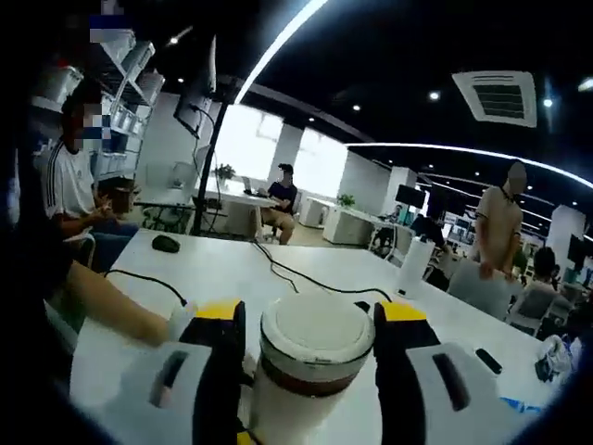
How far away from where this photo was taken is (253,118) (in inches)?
158.81

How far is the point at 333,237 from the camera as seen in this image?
3.965 m

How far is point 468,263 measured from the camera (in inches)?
30.52

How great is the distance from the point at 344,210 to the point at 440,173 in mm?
3827

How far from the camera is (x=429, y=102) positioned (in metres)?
2.291

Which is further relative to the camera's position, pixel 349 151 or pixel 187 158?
pixel 349 151

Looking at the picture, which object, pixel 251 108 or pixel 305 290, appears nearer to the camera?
pixel 305 290

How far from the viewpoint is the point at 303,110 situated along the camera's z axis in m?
4.001

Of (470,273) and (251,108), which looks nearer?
(470,273)

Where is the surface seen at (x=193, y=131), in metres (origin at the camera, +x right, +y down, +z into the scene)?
(-0.512, -0.374, 0.708)

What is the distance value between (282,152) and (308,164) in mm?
801

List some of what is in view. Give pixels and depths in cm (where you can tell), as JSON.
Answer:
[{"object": "mouse", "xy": [167, 244], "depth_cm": 48.0}, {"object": "white bottle", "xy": [414, 264], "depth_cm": 61.7}, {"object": "cup lid", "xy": [315, 339]}]

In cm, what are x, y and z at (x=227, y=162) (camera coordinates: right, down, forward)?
(-175.5, -114.0, 392.1)

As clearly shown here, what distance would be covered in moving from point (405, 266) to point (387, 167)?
6.488m

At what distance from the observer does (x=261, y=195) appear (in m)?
2.495

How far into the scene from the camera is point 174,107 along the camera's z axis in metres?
2.991

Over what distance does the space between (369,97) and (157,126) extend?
4259 mm

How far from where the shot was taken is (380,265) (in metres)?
0.933
